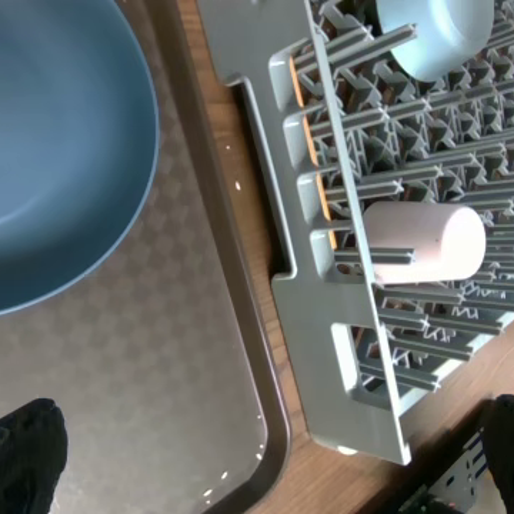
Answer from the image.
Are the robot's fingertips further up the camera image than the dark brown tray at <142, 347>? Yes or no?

no

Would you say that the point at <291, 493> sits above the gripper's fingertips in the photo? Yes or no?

no

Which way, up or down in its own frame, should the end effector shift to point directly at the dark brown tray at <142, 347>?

down

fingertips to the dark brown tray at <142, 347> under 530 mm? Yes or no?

yes

